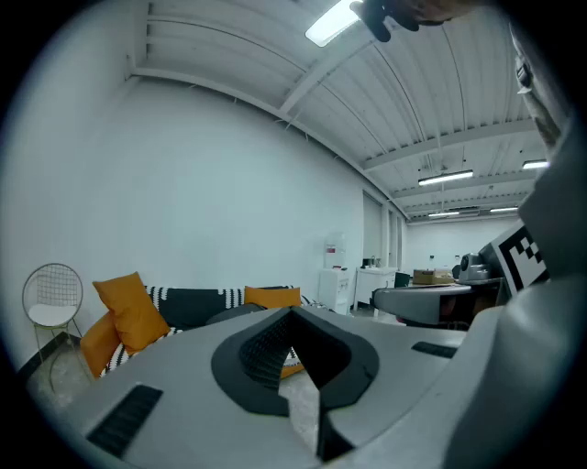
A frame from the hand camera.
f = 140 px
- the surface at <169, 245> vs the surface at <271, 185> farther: The surface at <271, 185>
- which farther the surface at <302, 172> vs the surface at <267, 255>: The surface at <302, 172>
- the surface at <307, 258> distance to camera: 6 feet
